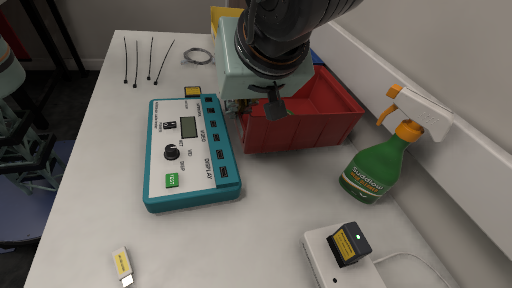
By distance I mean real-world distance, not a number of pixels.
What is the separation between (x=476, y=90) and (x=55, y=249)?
25.30 inches

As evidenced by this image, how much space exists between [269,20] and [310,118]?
275mm

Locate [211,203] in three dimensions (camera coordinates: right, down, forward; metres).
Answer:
(-0.078, 0.105, 0.382)

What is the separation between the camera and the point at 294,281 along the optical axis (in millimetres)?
324

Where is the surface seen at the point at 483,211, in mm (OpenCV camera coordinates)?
(313, 93, 299)

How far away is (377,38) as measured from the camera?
46.0 cm

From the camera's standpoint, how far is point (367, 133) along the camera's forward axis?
0.511 m

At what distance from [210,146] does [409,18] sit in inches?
17.00

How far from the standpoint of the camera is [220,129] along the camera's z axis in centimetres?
44.5

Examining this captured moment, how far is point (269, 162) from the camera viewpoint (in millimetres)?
474

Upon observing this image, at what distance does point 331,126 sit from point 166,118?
0.355 meters

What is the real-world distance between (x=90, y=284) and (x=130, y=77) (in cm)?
51.0

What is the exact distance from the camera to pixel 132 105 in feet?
1.744

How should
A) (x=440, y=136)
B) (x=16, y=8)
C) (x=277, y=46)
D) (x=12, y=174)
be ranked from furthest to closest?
(x=16, y=8) → (x=12, y=174) → (x=440, y=136) → (x=277, y=46)

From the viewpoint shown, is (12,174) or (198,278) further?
(12,174)

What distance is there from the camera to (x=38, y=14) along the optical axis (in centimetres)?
144.2

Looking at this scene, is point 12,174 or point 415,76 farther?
point 12,174

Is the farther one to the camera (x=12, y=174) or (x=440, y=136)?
(x=12, y=174)

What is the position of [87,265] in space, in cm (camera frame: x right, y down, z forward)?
(-23.3, 16.8, 30.0)

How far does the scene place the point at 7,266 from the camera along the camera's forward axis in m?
0.914

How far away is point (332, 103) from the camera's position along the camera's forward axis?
562 mm

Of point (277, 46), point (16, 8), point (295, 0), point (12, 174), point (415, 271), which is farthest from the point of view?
point (16, 8)

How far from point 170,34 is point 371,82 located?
744 millimetres
